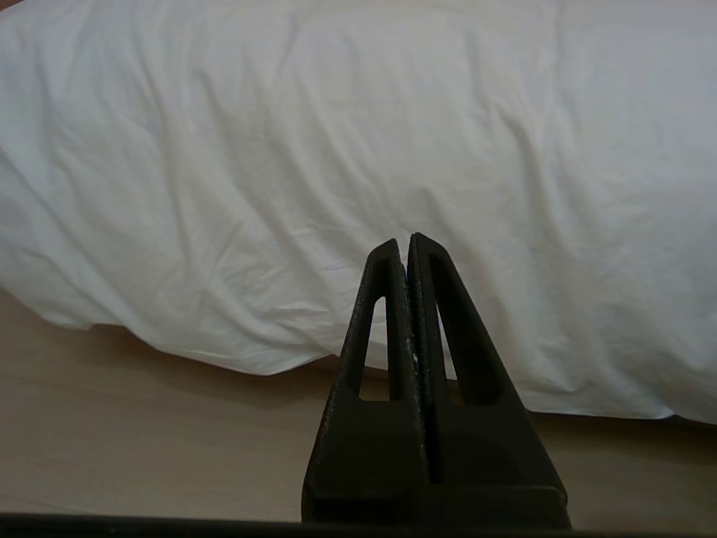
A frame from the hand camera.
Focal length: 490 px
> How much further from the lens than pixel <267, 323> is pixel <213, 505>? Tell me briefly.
Around 0.120 meters deeper.
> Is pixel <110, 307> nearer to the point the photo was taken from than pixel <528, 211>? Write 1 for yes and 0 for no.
0
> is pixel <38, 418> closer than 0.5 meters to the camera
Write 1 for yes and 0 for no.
0
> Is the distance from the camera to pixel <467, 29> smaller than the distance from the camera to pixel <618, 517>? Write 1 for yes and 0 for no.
1
